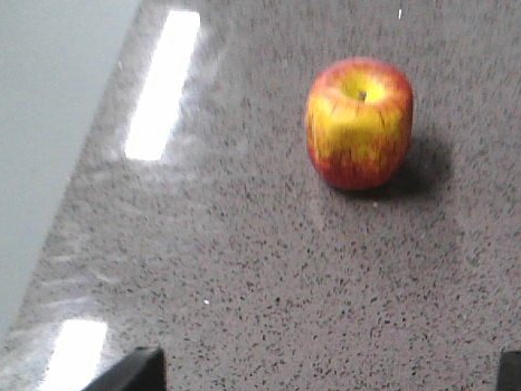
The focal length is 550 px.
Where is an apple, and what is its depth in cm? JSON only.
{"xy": [360, 101], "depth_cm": 31.0}
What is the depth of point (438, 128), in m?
0.38
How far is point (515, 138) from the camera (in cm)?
37.7
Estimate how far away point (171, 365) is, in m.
0.29
